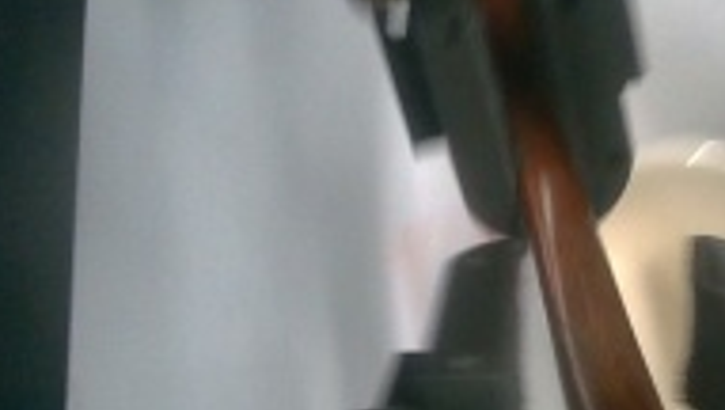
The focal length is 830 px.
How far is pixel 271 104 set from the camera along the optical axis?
0.249m

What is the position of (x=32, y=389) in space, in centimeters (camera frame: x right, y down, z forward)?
(-11.0, 6.4, 30.6)

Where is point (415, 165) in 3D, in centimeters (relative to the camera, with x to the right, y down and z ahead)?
(1.6, -1.1, 24.0)

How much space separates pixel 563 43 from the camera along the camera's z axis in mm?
117

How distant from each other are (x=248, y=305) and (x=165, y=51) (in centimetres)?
8.1

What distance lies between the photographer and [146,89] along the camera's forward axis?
0.251 meters

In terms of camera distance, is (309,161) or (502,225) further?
(309,161)

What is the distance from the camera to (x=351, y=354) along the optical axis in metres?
0.219

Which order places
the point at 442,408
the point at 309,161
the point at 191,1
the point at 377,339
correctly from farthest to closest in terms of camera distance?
the point at 191,1 → the point at 309,161 → the point at 377,339 → the point at 442,408

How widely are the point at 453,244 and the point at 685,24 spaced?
11.0 centimetres

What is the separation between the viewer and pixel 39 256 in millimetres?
322

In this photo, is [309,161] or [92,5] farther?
[92,5]

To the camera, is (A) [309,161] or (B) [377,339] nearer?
(B) [377,339]

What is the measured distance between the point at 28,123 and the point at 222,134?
0.130 metres

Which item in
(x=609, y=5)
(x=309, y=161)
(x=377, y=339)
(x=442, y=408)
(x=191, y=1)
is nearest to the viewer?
(x=442, y=408)

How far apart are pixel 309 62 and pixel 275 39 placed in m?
0.012

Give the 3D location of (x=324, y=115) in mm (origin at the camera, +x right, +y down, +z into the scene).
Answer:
(-10, -25, 247)

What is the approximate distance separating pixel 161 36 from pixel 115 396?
105mm

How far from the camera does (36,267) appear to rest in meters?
0.321

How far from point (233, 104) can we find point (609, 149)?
0.146m

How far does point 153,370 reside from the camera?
219 mm

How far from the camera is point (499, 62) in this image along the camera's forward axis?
130 mm

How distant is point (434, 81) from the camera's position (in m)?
0.116
